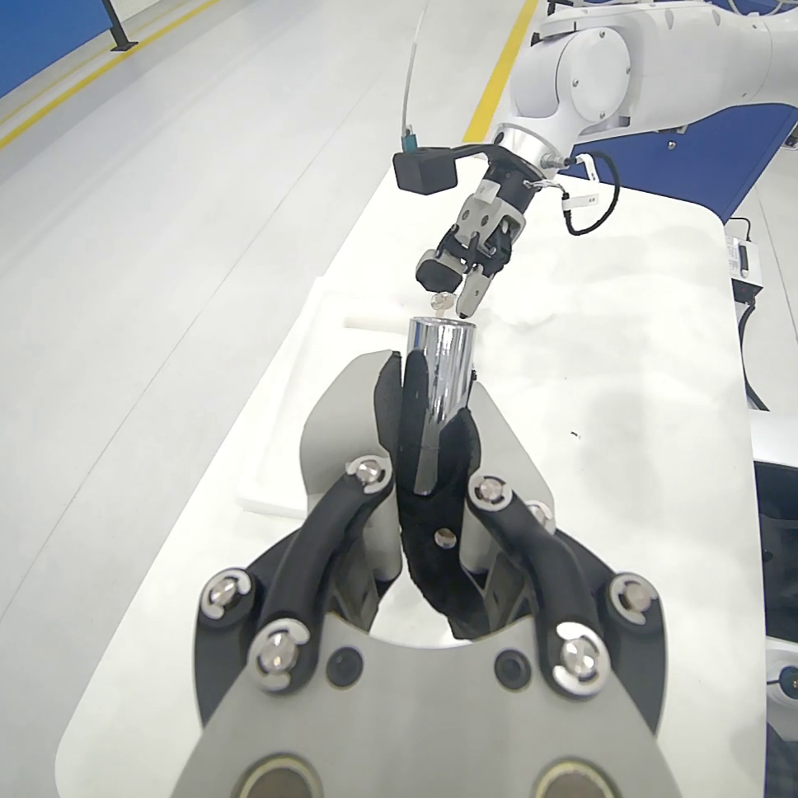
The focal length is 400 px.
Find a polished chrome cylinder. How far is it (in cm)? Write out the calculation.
Position in the image: (444, 342)
Endpoints: (429, 492), (443, 318)
Size in the image = sqrt((443 - 429)^2 + (492 - 318)^2) = 175 px
Real size ≈ 5.2 cm
Depth = focal length * real size / size in the image = 400 * 5.2 / 175 = 11.9 cm
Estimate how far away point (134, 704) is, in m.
0.320
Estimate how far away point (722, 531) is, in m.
0.410
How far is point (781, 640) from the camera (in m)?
0.574
